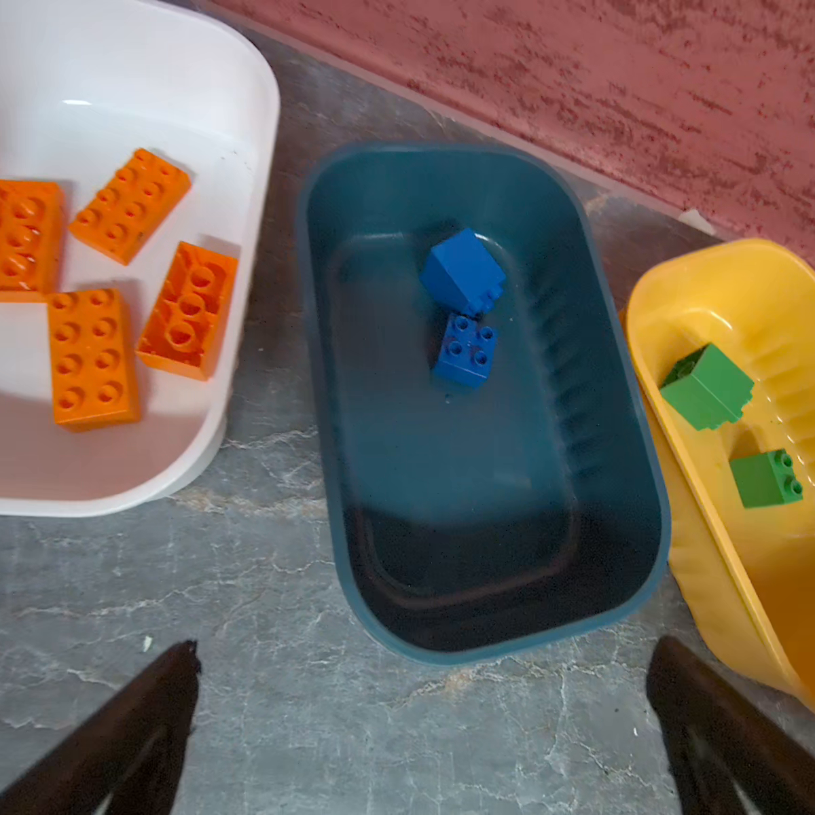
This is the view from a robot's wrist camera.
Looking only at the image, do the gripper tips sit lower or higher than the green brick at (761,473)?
In the image, the gripper tips appear lower than the green brick at (761,473).
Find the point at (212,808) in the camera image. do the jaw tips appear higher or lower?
In the camera image, the jaw tips appear higher than the point at (212,808).
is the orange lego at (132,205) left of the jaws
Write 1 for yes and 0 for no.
1
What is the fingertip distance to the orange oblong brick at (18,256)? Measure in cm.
Around 28.2 cm to the orange oblong brick at (18,256).
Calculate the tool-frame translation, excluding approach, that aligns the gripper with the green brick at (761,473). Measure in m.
The alignment correction needed for the green brick at (761,473) in the tool frame is 0.221 m to the right and 0.083 m down.
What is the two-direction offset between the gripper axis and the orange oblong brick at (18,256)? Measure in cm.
The sideways and vertical offset from the gripper's axis to the orange oblong brick at (18,256) is 20.7 cm to the left and 4.5 cm up.
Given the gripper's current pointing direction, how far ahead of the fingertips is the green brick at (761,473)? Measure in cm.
About 18.2 cm along the axis.
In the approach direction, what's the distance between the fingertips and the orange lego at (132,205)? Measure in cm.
Looks like 21.7 cm.
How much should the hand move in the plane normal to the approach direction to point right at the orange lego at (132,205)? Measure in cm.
The in-plane displacement from the gripper axis to the orange lego at (132,205) amounts to 16.0 cm to the left and 6.6 cm up.
